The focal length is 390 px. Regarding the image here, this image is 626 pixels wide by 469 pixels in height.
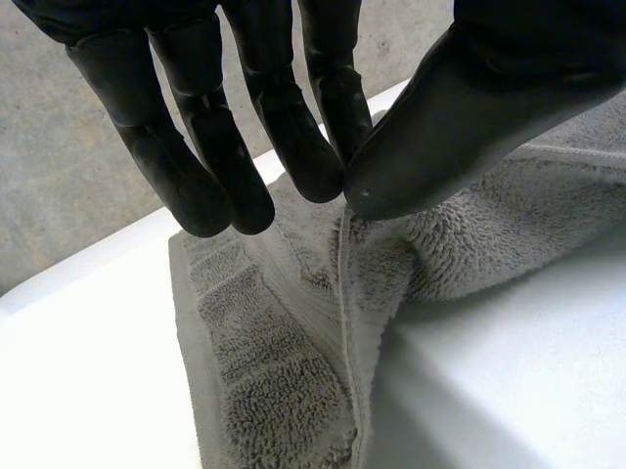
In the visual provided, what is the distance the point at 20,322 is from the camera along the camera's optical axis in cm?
47.9

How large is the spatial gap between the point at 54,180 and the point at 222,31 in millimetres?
348

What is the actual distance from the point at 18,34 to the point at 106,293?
14.80 inches

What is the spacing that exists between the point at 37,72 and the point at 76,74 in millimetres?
48

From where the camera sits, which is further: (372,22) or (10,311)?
(372,22)

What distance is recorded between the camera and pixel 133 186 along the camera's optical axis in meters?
0.625

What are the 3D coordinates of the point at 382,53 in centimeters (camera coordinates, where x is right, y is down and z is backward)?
(12.9, -34.5, -71.2)

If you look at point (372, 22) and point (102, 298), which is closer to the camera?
point (102, 298)

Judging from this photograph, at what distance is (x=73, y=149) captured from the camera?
1.898 feet

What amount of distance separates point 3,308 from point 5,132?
0.251 m

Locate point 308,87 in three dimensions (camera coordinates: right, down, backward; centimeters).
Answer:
(-1.0, -26.6, -67.8)

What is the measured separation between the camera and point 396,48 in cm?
71.9

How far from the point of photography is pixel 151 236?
1.839 ft

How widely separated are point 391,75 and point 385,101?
72 mm

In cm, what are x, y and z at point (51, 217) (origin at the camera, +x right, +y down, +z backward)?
(-41.1, -3.2, -59.5)

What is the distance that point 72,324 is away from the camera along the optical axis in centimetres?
43.0

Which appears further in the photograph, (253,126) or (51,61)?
(253,126)

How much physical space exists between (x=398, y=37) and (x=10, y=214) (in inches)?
28.28

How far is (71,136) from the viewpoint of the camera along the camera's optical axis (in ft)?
1.879

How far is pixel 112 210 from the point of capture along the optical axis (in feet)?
2.049

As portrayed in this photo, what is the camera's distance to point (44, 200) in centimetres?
58.5
